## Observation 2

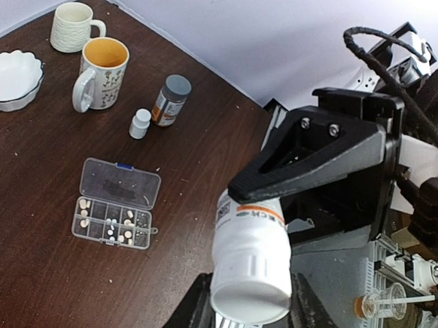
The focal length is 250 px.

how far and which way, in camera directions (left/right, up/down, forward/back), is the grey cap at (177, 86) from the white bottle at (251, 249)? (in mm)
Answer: 131 mm to the left, 162 mm up and 361 mm forward
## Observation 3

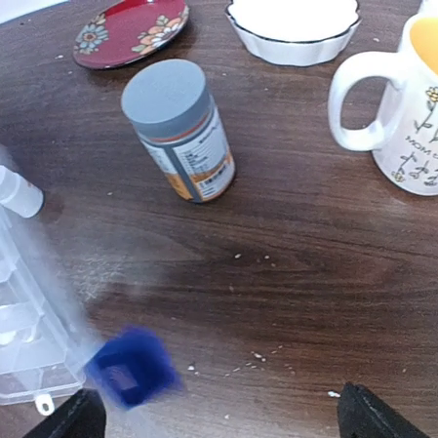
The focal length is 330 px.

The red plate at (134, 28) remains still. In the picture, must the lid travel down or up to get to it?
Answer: Up
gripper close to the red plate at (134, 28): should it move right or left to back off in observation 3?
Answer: Right
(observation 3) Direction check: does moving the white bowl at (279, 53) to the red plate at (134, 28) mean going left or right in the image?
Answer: Left
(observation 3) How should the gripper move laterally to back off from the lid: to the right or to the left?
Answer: Right
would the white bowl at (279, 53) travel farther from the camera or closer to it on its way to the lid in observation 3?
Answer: Closer
